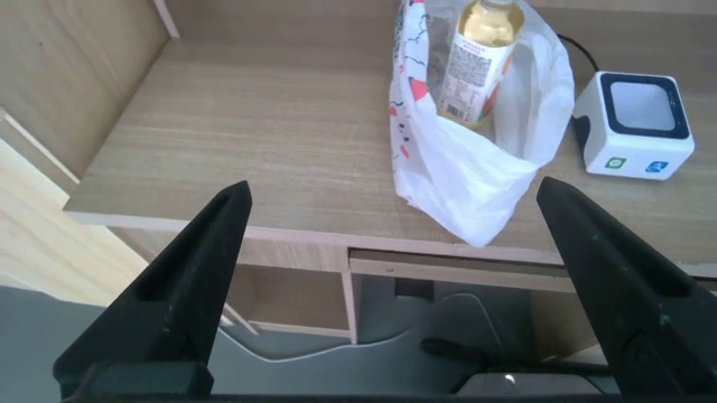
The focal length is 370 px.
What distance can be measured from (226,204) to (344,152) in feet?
1.103

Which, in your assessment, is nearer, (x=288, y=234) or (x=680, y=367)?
(x=680, y=367)

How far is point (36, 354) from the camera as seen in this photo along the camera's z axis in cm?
100.7

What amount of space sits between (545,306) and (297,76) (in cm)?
82.4

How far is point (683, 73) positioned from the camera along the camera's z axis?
52.5cm

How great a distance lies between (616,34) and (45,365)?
4.813 ft

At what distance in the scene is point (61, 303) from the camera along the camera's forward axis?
107.4cm

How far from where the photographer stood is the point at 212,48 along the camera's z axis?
0.548m

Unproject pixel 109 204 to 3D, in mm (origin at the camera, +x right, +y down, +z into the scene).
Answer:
(-264, -7, 403)

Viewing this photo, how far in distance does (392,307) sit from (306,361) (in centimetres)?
26.5

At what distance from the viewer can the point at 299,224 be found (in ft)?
1.264

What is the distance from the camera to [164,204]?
40.1cm

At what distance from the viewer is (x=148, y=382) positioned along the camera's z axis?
62 millimetres

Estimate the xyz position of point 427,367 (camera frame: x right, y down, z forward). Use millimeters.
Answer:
(185, 398, 946)

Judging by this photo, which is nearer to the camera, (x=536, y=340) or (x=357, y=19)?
(x=357, y=19)

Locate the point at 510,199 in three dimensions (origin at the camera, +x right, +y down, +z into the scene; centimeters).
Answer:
(13.7, -1.0, 32.7)

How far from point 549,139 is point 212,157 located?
356mm

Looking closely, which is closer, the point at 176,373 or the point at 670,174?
the point at 176,373

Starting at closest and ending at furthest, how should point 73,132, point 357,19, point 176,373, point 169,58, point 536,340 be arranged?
point 176,373 < point 73,132 < point 169,58 < point 357,19 < point 536,340

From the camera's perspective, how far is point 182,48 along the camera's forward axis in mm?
548

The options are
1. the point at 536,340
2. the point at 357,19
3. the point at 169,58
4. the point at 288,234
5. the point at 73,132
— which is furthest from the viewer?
the point at 536,340

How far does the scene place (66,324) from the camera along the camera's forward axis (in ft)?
3.429

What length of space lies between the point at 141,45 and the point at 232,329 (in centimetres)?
72.9
